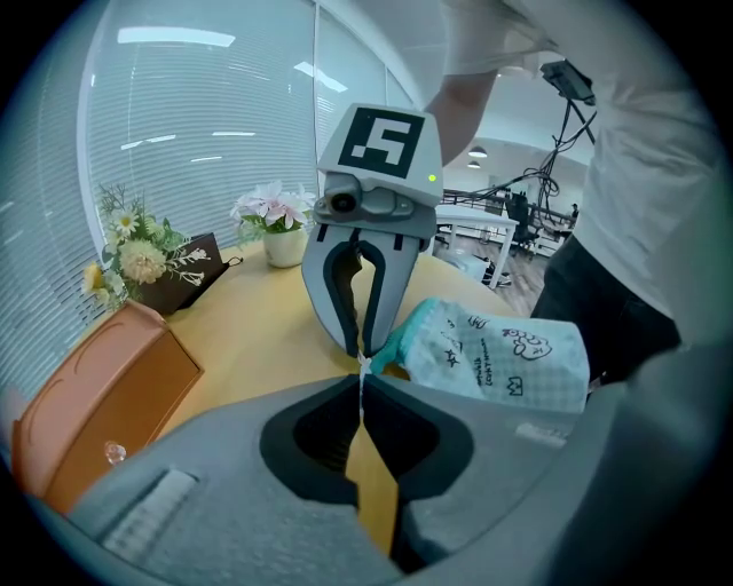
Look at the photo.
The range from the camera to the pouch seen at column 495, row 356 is twelve centimetres.
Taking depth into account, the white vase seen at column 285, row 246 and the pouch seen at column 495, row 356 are thirty-nine centimetres apart.
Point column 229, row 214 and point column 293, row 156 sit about forty-eight centimetres from each other.
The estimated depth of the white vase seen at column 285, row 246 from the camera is thirty-five centimetres.
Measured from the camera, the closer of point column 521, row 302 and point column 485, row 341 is point column 485, row 341.
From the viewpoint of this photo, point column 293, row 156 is seventy-six centimetres away.
